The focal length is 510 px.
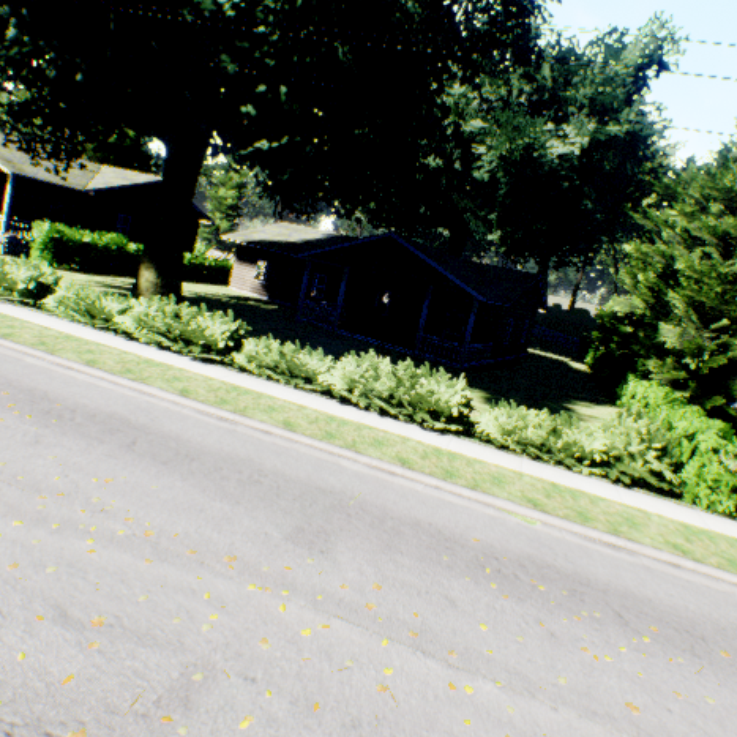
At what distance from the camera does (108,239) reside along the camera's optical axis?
31.2m

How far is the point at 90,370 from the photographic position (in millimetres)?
12406

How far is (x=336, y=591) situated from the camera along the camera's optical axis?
6.32m

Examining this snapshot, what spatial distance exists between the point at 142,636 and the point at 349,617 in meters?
2.03

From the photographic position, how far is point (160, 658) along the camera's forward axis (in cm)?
499

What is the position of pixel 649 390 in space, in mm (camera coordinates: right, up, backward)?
(10807, -814, -18466)

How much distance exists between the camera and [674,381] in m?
20.9

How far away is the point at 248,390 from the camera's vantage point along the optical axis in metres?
13.3

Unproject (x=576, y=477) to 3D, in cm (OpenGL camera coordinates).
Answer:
(497, -253, -1176)

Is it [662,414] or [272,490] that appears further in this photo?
[662,414]

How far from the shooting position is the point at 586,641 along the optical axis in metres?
6.19

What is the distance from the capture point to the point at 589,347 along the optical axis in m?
39.4

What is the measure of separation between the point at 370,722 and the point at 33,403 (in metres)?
8.55

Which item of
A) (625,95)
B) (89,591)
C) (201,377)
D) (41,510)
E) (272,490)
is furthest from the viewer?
(625,95)

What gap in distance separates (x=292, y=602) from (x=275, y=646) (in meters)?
0.67

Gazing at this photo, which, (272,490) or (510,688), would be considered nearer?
(510,688)

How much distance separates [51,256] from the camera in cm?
2806

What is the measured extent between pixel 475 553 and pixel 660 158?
73.6 metres

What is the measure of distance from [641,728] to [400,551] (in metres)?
3.38

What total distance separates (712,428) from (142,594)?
13.5m

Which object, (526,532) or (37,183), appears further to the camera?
(37,183)

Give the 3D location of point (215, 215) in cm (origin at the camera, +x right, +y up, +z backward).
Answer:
(-2266, 2341, -7707)

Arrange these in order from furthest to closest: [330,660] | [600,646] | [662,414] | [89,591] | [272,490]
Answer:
[662,414] → [272,490] → [600,646] → [89,591] → [330,660]
